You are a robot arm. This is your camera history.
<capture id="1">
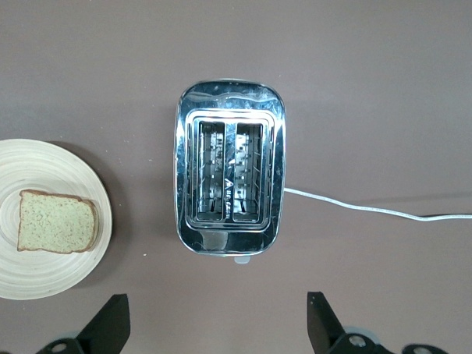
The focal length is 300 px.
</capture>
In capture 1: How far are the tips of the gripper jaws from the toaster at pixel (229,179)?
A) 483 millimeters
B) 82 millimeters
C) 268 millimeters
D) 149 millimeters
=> C) 268 millimeters
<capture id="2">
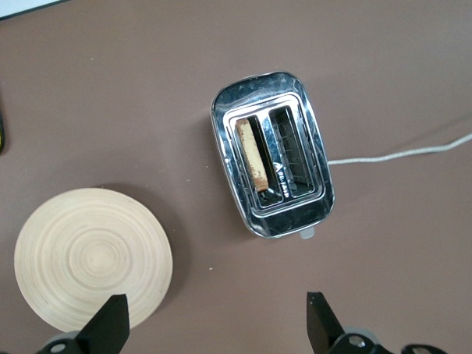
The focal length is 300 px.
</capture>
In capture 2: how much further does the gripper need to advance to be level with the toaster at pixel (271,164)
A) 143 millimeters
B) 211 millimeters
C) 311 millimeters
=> C) 311 millimeters
